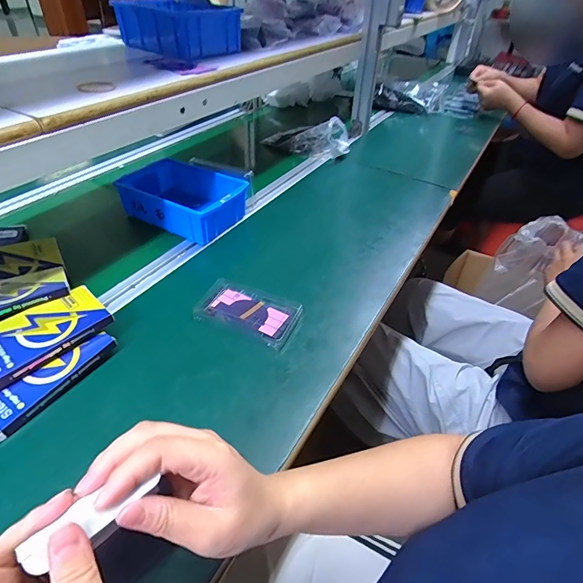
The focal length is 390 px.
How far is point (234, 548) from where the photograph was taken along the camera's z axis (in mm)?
249

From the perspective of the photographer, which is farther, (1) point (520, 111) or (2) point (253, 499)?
(1) point (520, 111)

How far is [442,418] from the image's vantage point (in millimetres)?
657

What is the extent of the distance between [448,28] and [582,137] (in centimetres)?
109.7

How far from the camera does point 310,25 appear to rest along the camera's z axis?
876 mm

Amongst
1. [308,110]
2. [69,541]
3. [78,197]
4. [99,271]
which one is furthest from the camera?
[308,110]

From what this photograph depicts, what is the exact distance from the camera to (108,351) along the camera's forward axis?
44.9 centimetres

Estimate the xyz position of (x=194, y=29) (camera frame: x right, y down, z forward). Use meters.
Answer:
(-0.153, -0.411, 0.611)

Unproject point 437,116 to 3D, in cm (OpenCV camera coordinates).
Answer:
(46.5, -56.0, 124.1)

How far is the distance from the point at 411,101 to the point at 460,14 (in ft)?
3.597

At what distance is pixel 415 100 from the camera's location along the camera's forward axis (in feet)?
3.939

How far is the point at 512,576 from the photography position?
209 millimetres

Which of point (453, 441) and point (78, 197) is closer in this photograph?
point (453, 441)

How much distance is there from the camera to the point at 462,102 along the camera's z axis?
1.279 meters

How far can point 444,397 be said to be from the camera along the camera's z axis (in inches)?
26.03

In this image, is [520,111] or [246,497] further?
[520,111]

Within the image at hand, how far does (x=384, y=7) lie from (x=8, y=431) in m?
1.136

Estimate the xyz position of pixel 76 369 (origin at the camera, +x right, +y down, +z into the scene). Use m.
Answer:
(-0.237, 0.086, 0.427)

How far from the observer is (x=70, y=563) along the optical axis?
0.198 metres

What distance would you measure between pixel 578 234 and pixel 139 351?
1084 mm

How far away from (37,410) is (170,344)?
14.7 centimetres

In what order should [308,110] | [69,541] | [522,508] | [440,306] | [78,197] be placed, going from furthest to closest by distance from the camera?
[308,110] → [440,306] → [78,197] → [522,508] → [69,541]

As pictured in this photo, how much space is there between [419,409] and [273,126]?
0.942 metres
